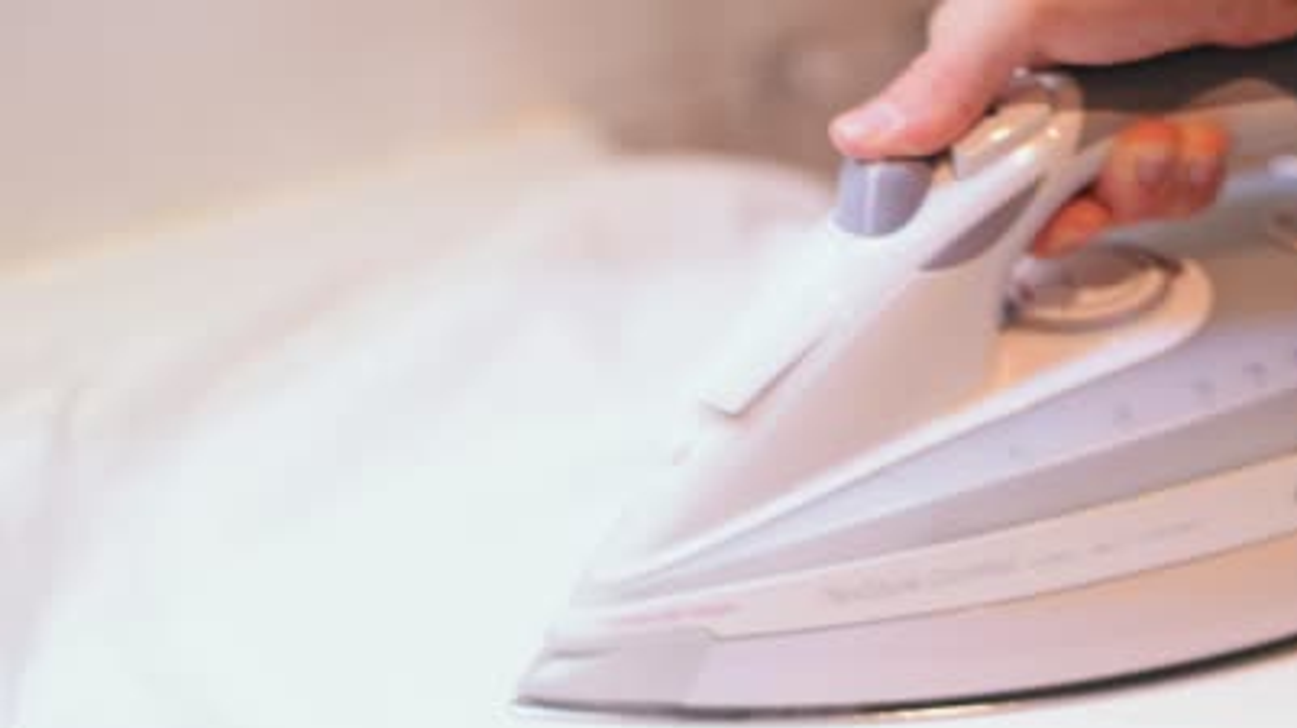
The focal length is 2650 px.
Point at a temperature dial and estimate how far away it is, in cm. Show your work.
Location: (1091, 289)
Edge pixels: (1010, 299), (1178, 270)
Apparent size = sqrt((1178 - 1010)**2 + (299 - 270)**2) = 170 px
Real size ~ 4.5 cm
Distance from the camera = focal length * real size / apparent size = 2650 * 4.5 / 170 = 70.1 cm
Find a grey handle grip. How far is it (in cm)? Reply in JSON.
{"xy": [1204, 85], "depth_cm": 68.0}
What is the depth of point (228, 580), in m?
0.727
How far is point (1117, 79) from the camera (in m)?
0.680
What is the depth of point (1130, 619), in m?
0.666
